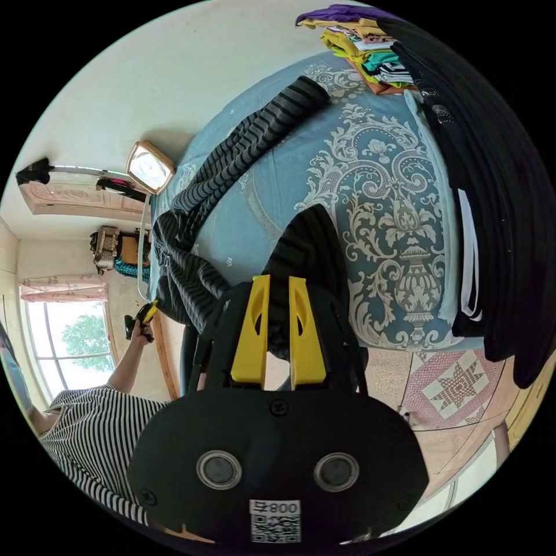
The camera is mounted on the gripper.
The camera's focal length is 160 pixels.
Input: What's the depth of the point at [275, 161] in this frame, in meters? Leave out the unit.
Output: 0.259
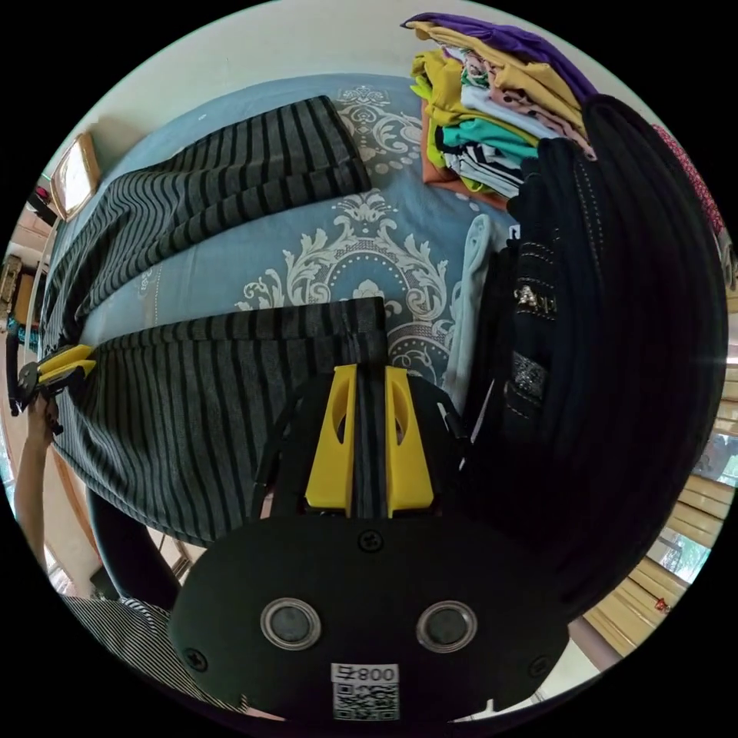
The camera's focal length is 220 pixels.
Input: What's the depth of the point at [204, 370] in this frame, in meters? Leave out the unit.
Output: 0.153
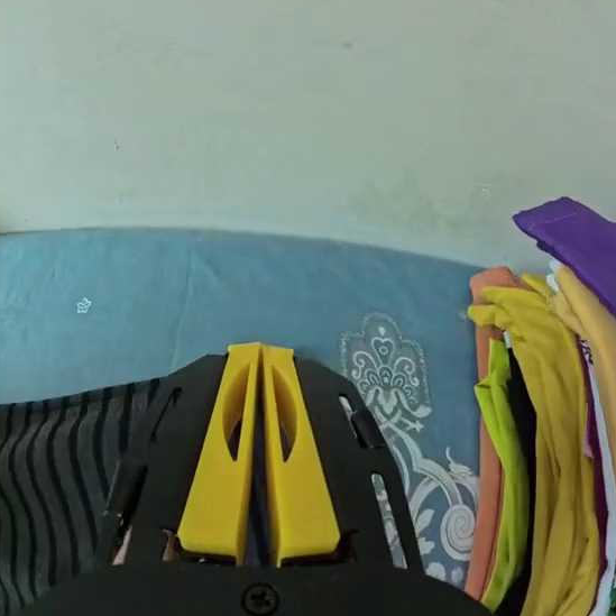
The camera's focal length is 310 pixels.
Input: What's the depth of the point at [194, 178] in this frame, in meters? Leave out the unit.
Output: 0.302
